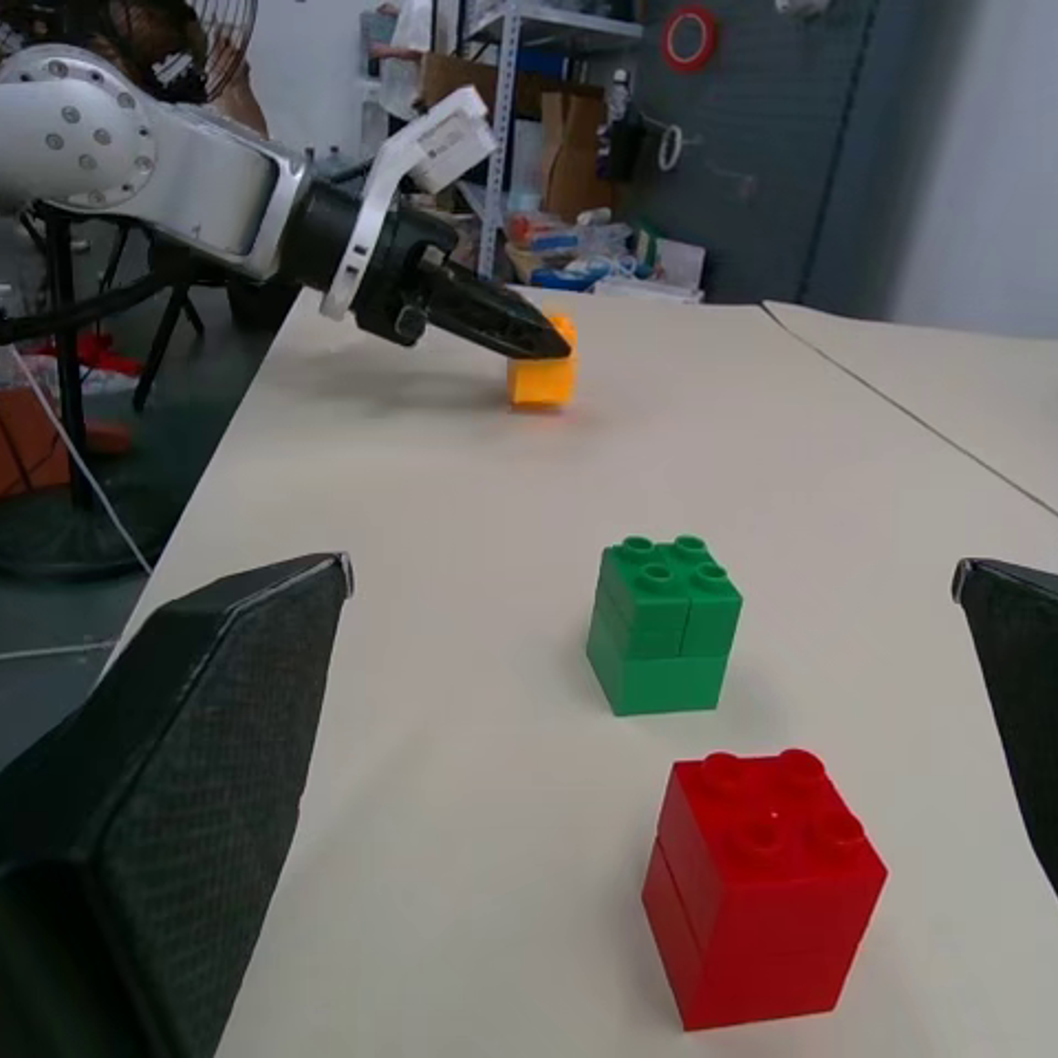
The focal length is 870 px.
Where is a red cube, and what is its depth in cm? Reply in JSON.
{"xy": [763, 884], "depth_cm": 14.6}
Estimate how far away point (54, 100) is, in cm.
32.4
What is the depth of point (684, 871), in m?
0.161
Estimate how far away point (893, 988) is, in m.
0.173
